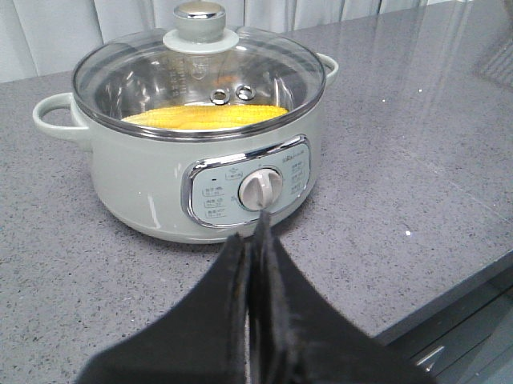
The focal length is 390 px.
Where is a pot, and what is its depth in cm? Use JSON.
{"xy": [184, 186], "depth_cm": 30.9}
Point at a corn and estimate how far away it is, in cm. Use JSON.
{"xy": [182, 116], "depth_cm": 40.2}
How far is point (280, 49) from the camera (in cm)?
43.6
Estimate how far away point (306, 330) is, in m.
0.069
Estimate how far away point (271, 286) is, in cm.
9.0
